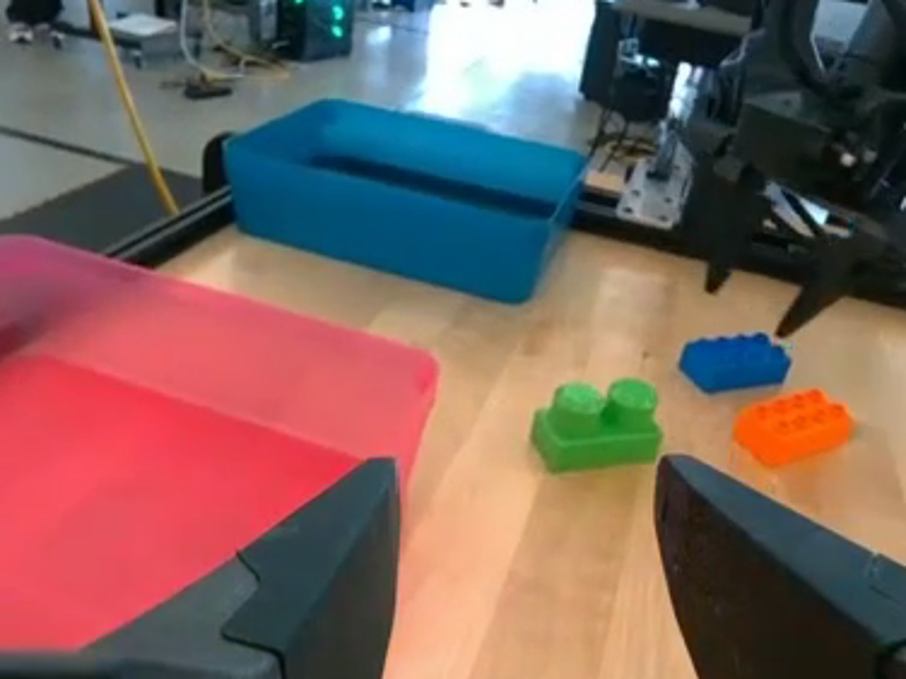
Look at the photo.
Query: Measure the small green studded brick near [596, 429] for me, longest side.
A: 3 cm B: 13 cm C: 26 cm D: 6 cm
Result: D
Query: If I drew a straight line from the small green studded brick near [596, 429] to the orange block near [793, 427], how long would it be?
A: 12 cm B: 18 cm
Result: A
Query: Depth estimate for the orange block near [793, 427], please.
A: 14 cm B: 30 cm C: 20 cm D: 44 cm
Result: D
